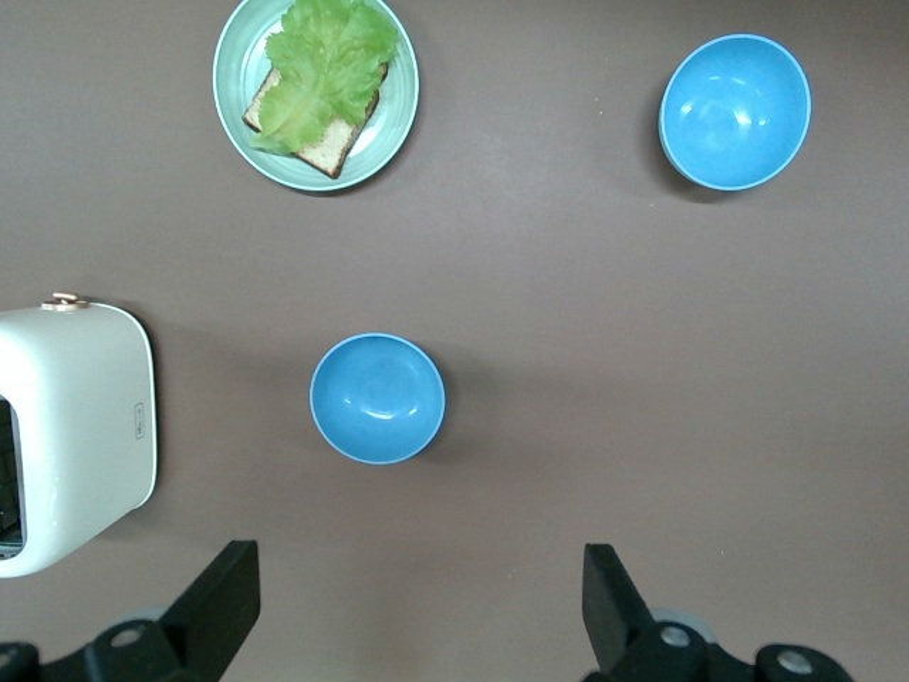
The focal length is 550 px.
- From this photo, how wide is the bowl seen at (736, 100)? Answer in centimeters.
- 13.3 cm
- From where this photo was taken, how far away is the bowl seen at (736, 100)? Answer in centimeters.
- 52.5 cm
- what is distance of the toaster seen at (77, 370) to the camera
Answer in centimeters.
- 48.4 cm
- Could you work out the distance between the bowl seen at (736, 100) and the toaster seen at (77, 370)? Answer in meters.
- 0.659 m
